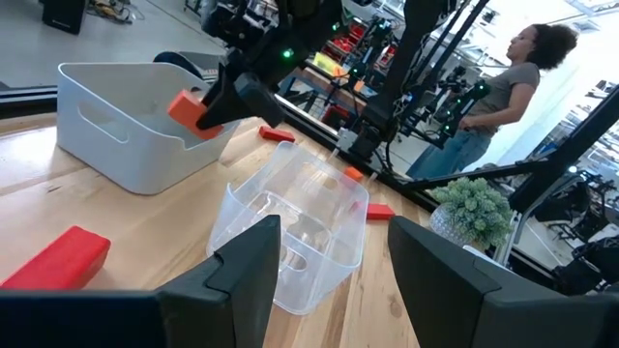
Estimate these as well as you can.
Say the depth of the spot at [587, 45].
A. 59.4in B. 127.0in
B. 127.0in
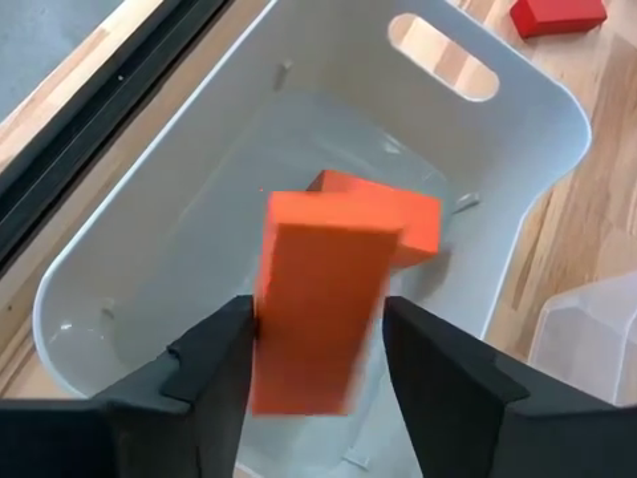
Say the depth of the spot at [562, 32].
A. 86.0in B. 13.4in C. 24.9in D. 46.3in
B. 13.4in
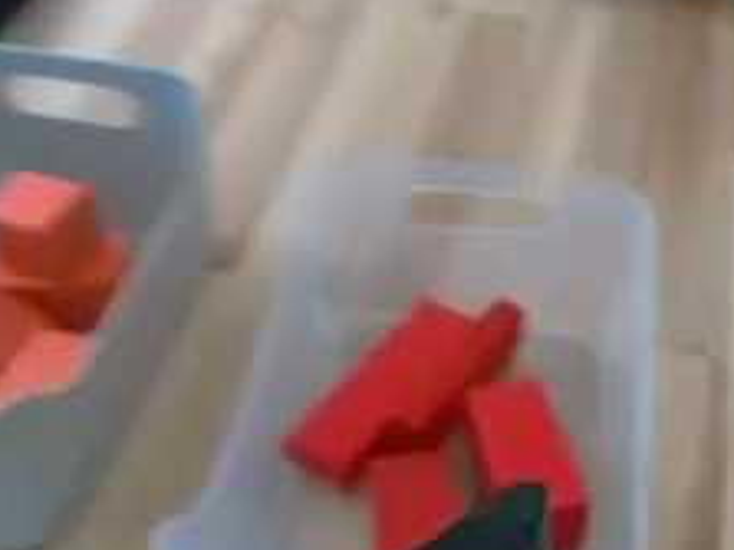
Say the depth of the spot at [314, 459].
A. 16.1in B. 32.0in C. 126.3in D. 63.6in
A. 16.1in
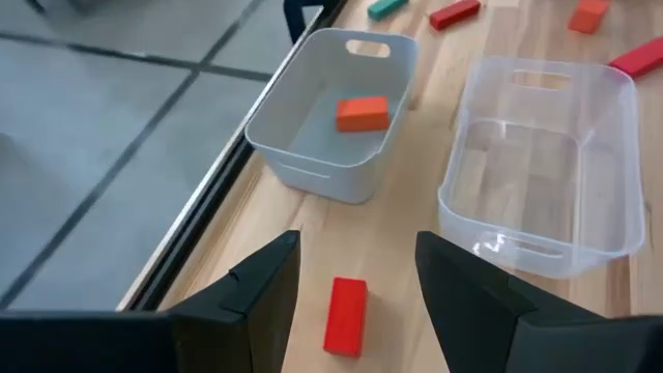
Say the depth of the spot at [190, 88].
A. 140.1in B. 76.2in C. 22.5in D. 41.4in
B. 76.2in
